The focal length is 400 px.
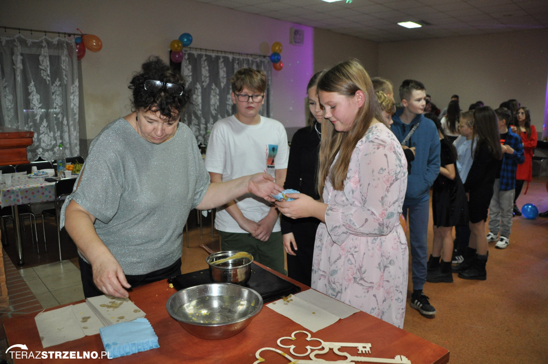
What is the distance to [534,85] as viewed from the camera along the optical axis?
889 centimetres

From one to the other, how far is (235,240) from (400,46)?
386 inches

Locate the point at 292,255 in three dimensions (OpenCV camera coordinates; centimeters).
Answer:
(10, 40, 217)

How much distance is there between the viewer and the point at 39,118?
509 cm

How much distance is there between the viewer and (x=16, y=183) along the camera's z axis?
3.79 metres

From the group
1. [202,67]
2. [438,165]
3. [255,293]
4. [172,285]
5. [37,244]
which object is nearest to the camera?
[255,293]

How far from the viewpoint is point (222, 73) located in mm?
6848

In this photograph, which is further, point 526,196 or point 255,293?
point 526,196

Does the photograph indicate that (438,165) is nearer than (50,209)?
Yes

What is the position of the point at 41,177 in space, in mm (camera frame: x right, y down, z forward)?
(-2390, -41, 4109)

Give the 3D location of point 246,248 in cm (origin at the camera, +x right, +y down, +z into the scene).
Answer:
(-16, 40, 237)

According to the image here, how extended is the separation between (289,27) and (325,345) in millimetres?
7904

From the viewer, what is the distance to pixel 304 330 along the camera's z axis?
1159 millimetres

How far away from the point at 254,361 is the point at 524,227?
5193mm

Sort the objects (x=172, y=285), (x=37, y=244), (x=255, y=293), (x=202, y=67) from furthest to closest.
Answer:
1. (x=202, y=67)
2. (x=37, y=244)
3. (x=172, y=285)
4. (x=255, y=293)

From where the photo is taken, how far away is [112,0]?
552 cm

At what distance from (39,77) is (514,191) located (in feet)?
19.0

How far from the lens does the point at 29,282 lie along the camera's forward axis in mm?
3455

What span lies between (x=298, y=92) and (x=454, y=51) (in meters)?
4.29

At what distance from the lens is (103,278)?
113 centimetres

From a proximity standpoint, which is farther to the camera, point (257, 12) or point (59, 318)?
point (257, 12)

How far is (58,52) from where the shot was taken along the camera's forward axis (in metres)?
5.13

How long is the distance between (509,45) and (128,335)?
10.5m
